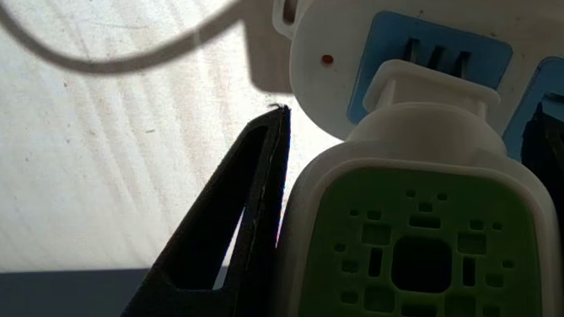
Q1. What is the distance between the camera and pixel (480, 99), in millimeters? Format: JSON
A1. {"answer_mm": 120}

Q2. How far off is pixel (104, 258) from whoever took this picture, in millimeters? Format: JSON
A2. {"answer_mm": 275}

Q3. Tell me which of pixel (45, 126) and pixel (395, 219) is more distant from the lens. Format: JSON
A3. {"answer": "pixel (45, 126)"}

